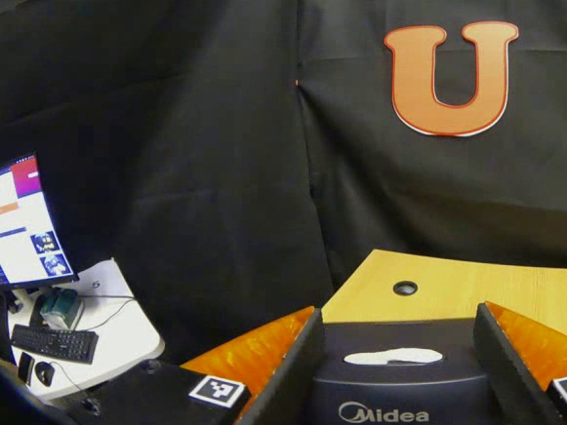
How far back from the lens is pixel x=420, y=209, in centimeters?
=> Roughly 67.2 cm.
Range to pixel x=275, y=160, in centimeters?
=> Roughly 86.5 cm.
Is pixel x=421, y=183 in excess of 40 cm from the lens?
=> Yes.
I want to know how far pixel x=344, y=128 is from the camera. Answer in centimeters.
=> Roughly 73.5 cm.
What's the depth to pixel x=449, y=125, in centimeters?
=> Roughly 55.2 cm.
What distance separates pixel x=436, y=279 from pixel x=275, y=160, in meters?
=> Roughly 0.550 m.
